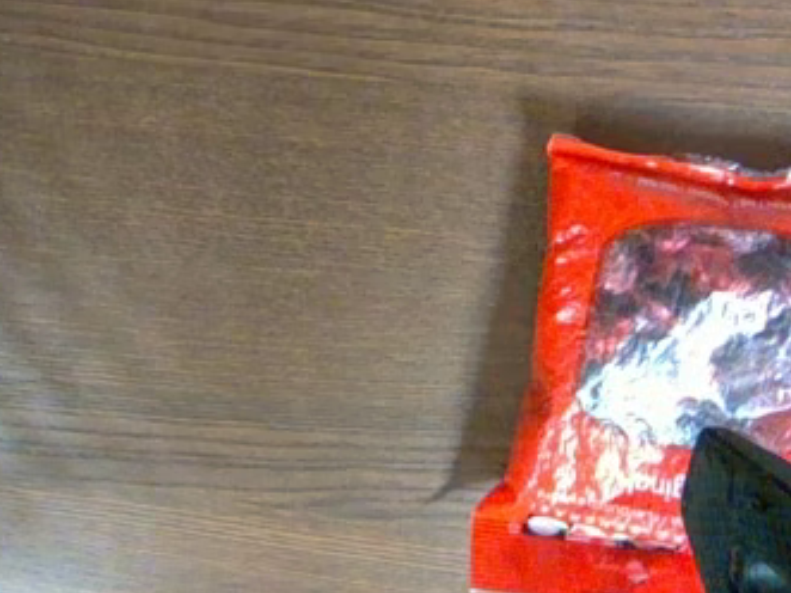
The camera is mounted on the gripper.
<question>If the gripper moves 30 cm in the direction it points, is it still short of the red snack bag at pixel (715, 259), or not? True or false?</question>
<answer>False</answer>
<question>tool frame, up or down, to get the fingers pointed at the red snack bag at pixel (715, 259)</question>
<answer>Move down.</answer>
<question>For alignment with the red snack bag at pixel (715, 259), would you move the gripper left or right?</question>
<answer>Right, judging by the image.</answer>
